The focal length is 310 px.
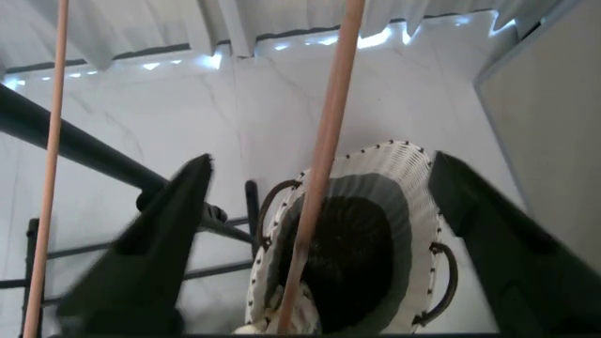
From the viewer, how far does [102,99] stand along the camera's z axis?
1140 millimetres

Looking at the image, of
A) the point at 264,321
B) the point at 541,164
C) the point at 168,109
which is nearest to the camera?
the point at 264,321

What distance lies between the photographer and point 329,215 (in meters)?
0.959

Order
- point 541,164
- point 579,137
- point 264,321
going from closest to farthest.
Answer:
1. point 264,321
2. point 579,137
3. point 541,164

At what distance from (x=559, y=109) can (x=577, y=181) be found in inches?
8.43

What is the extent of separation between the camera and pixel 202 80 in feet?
3.816

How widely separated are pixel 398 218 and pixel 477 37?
907mm

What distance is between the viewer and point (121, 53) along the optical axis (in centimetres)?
116.4

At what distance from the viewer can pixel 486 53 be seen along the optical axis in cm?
118.8

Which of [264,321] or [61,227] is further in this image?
[61,227]

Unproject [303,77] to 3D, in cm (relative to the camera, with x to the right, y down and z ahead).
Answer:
(2.1, -35.6, 116.7)

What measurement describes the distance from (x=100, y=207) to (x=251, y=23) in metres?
0.826

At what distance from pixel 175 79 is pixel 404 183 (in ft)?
3.048

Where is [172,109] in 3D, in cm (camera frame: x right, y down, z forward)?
(-47.0, -22.7, 113.2)

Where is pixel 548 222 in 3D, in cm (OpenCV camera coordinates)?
(80.5, 16.9, 96.6)

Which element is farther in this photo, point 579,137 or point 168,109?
point 168,109

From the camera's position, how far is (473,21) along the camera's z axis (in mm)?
1221

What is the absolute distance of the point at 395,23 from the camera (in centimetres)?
120.9

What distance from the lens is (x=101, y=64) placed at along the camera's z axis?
1141mm

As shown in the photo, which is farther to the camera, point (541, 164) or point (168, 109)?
point (168, 109)

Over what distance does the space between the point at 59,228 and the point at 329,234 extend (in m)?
0.904

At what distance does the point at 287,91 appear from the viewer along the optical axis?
1.152 meters

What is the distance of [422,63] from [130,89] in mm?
1125
